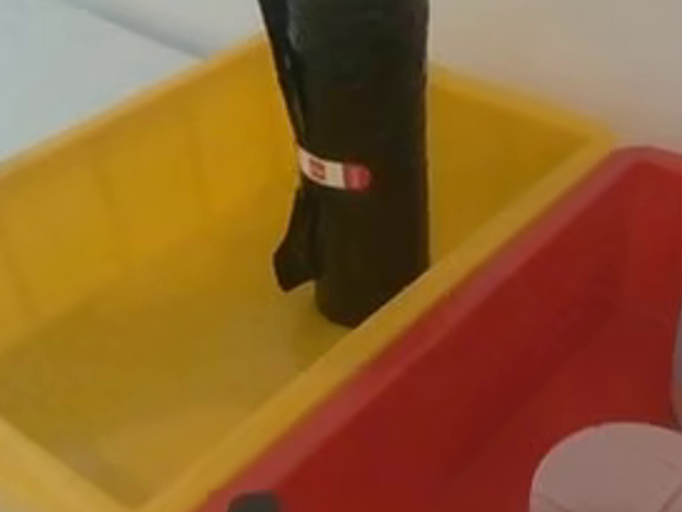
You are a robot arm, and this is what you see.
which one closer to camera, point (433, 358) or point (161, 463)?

point (433, 358)

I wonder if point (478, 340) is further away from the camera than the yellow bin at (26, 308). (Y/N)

N

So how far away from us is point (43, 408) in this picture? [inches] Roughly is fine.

15

